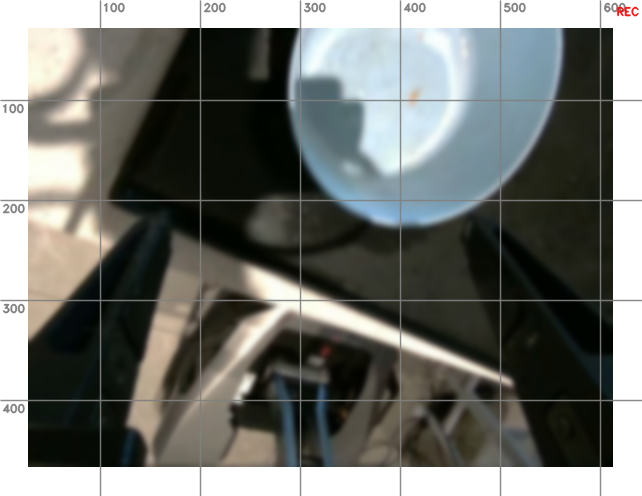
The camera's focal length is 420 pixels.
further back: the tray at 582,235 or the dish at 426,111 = The tray.
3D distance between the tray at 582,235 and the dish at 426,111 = 0.155 m.
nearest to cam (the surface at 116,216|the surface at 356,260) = The surface at 116,216.
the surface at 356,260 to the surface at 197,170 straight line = 0.107 m.
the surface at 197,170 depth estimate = 0.210 m.
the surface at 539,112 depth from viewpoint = 0.200 m.
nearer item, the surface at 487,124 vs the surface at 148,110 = The surface at 148,110.
